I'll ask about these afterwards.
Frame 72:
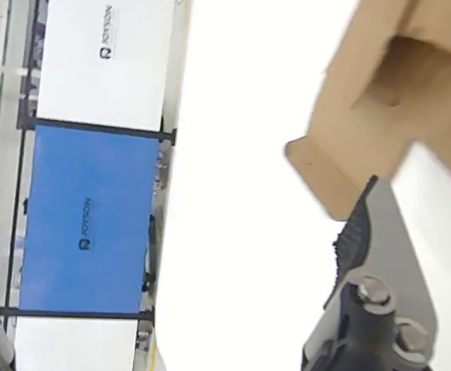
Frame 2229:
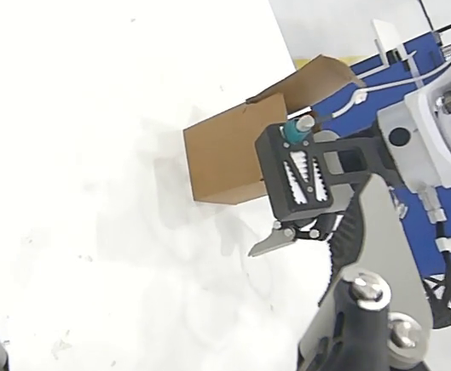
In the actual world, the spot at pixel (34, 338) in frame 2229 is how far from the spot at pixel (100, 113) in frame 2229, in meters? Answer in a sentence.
The distance is about 0.19 m.
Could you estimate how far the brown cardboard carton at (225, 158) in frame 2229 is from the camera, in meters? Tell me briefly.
Close to 0.41 m.
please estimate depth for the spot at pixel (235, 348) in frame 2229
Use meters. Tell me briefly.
Estimated at 0.42 m.
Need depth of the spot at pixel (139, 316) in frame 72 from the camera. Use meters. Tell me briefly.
3.00 m.
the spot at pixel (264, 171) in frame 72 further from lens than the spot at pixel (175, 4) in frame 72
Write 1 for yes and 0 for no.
0
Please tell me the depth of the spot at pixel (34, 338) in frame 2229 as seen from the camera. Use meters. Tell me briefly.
Roughly 0.25 m from the viewpoint.
